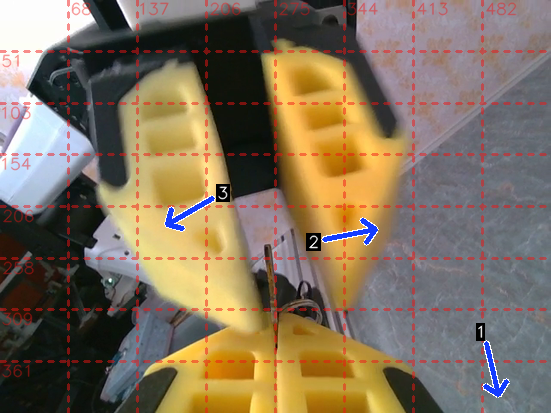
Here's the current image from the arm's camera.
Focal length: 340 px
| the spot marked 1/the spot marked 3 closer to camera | the spot marked 3 |
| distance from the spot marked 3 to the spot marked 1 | 36.5 cm |
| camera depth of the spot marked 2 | 6.9 cm |
